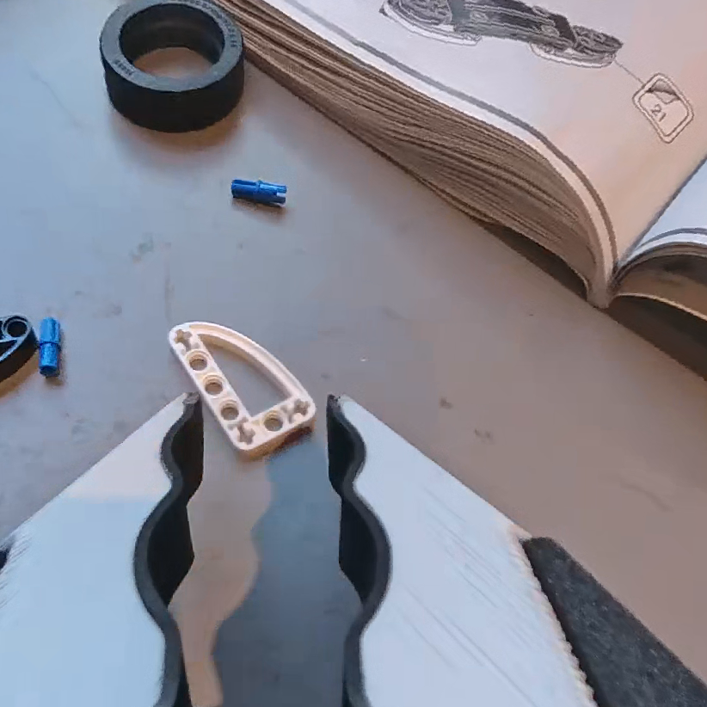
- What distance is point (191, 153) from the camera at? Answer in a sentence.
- The distance between the lens and point (191, 153) is 8.5 in.
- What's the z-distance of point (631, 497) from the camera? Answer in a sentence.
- In camera coordinates, point (631, 497) has a depth of 7.2 in.
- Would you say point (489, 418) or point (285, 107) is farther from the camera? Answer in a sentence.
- Between point (489, 418) and point (285, 107), the greater distance from the camera belongs to point (285, 107).
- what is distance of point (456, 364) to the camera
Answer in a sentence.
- Looking through the camera, point (456, 364) is about 7.7 in away.
